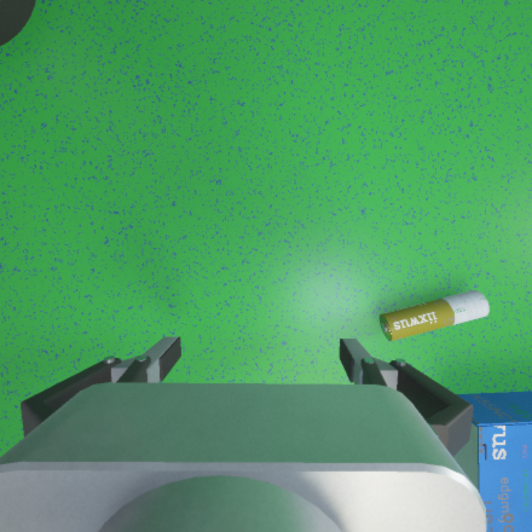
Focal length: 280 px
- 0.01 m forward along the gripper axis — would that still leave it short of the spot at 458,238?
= yes
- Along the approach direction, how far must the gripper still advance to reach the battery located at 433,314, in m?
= 0.011
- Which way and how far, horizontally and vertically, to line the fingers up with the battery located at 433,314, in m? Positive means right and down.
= [0.109, -0.016]
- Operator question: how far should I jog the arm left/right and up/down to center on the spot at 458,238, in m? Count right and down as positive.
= [0.136, -0.063]
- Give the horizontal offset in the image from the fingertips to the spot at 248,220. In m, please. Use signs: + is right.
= -0.010
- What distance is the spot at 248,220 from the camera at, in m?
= 0.189
